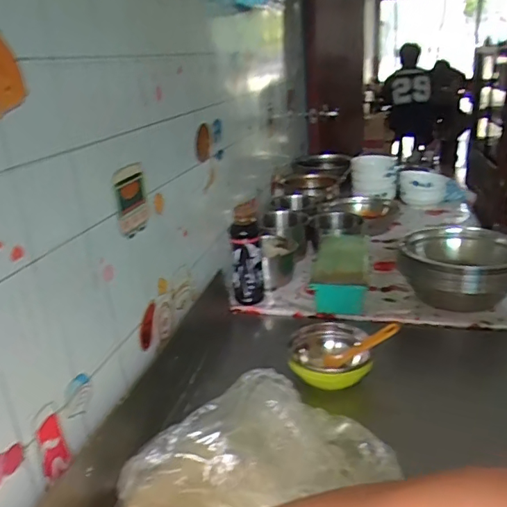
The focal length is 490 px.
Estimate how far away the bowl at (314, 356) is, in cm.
81.6
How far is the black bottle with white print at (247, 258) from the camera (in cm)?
108.4
